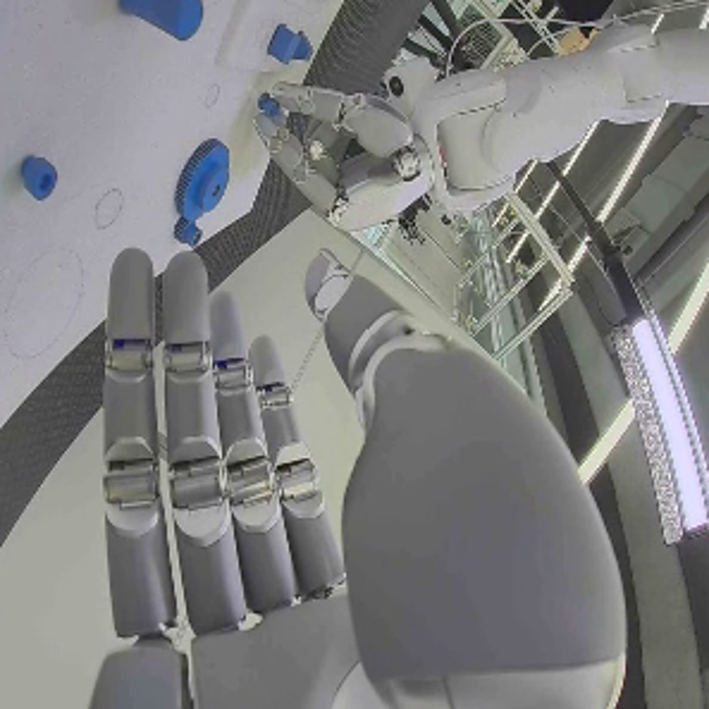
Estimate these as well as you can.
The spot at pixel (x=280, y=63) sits 0.25 m from the camera.
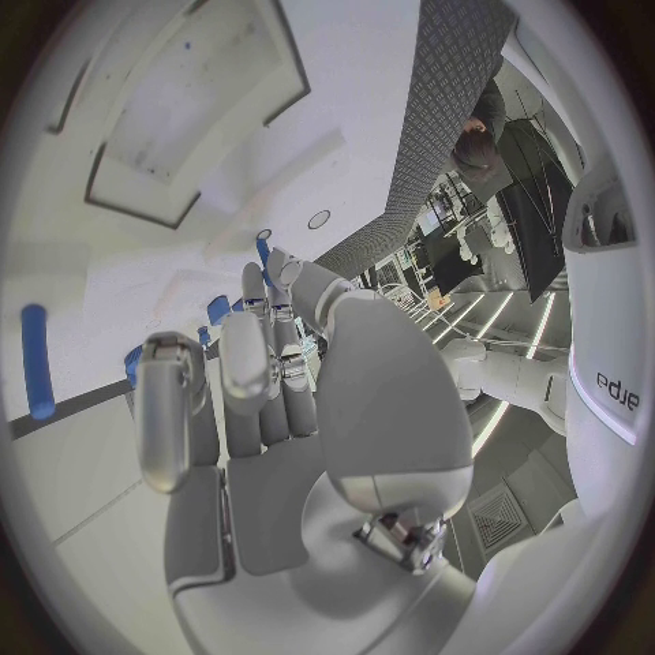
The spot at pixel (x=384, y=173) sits 0.14 m from the camera.
